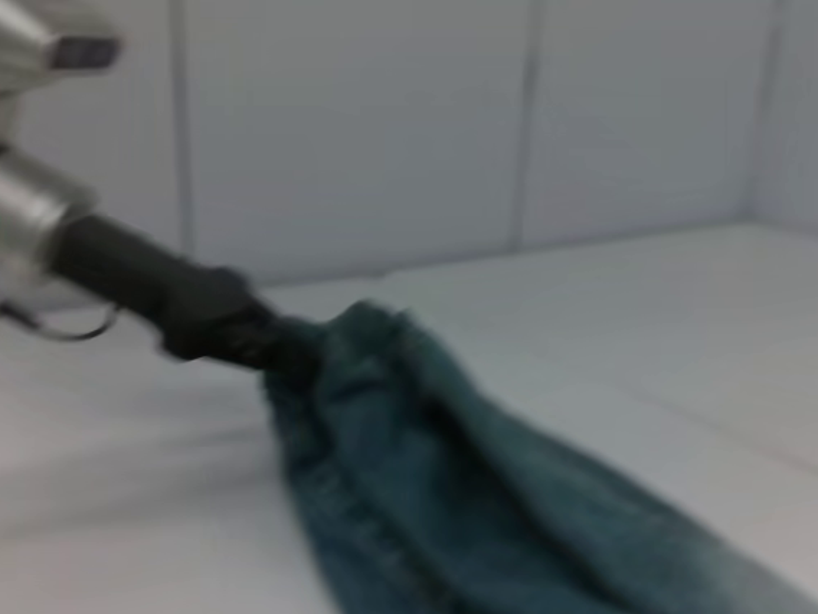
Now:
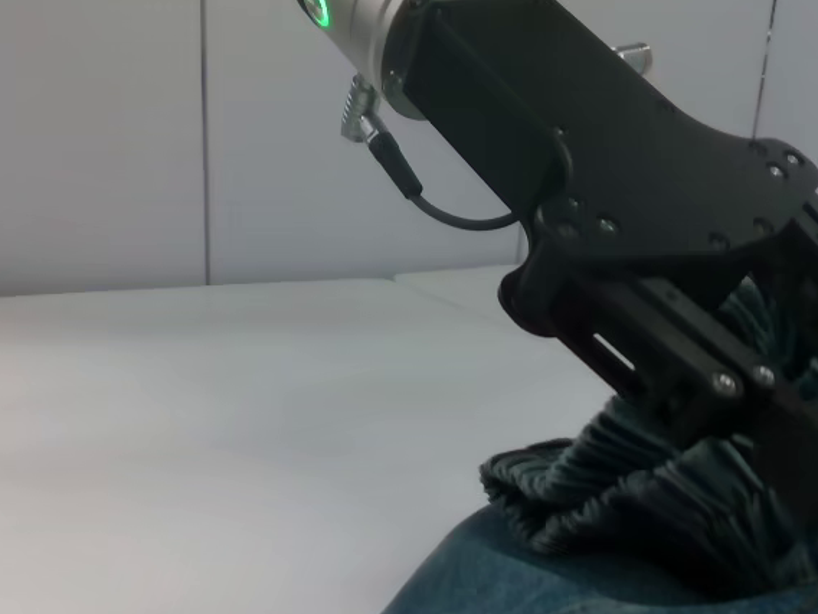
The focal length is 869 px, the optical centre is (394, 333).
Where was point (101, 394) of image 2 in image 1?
[61, 434]
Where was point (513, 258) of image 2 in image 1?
[506, 250]
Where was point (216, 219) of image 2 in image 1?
[192, 229]
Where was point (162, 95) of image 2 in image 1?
[125, 105]
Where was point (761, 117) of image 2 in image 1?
[761, 87]
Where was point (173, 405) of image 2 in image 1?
[135, 444]
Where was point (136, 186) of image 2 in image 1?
[105, 200]
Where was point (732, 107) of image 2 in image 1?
[730, 79]
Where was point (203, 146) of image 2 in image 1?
[173, 154]
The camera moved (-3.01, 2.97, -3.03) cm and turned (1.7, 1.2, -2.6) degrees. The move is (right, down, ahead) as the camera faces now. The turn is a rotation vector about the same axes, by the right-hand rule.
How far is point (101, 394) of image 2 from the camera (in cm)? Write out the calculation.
In image 1: (61, 434)
Lens distortion: small
Without the rotation = (61, 434) rotated by (-1.7, -1.2, 2.6) degrees = (34, 445)
Shift in x = 34 - 101 = -67 px
Pixels from centre = 34 - 394 = -360 px
Depth = (focal length × move right - pixels from centre × move ahead) / shift = (869 × (-3.01) - (-360) × (-3.03)) / (-67) = (-2615.69 - 1090.8) / (-67) = -3706.49 / (-67) = 55.3 cm
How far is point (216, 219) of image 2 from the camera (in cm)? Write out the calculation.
In image 1: (192, 229)
Lens distortion: small
Without the rotation = (192, 229) rotated by (-1.7, -1.2, 2.6) degrees = (178, 245)
Shift in x = 178 - 216 = -38 px
Pixels from centre = 178 - 394 = -216 px
Depth = (focal length × move right - pixels from centre × move ahead) / shift = (869 × (-3.01) - (-216) × (-3.03)) / (-38) = (-2615.69 - 654.48) / (-38) = -3270.17 / (-38) = 86.1 cm
